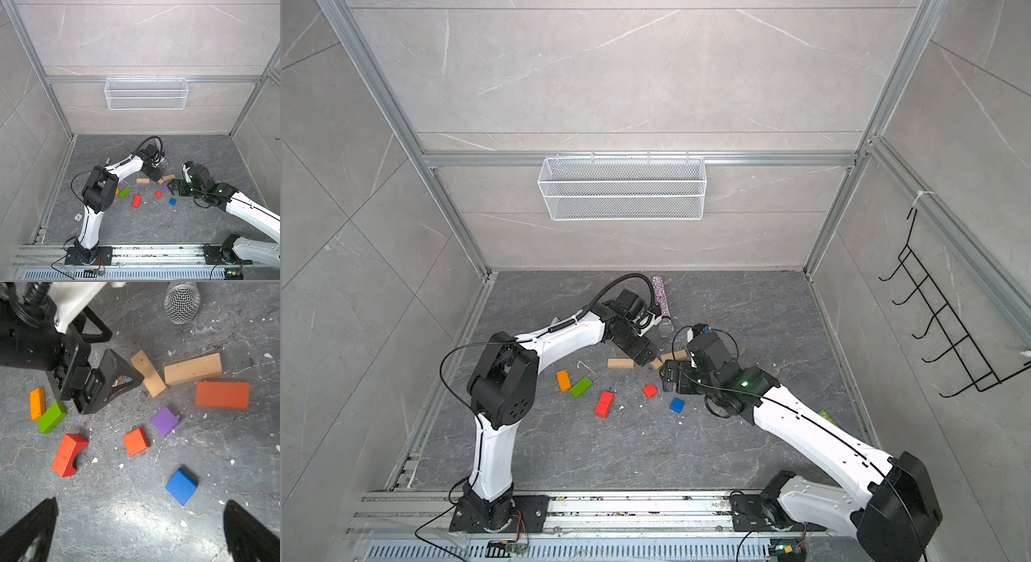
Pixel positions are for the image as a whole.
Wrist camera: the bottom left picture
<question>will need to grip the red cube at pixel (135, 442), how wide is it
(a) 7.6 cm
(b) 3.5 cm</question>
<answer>(b) 3.5 cm</answer>
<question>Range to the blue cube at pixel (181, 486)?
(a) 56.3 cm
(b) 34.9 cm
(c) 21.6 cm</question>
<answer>(c) 21.6 cm</answer>
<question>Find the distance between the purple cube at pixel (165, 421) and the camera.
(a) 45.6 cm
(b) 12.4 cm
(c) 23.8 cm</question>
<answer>(c) 23.8 cm</answer>
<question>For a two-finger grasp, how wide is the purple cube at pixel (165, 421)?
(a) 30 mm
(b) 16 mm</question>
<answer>(a) 30 mm</answer>
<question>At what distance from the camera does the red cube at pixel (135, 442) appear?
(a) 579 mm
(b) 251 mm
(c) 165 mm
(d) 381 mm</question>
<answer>(b) 251 mm</answer>
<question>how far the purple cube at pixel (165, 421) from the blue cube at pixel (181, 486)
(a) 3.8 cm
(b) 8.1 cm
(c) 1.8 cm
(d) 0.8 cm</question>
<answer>(b) 8.1 cm</answer>
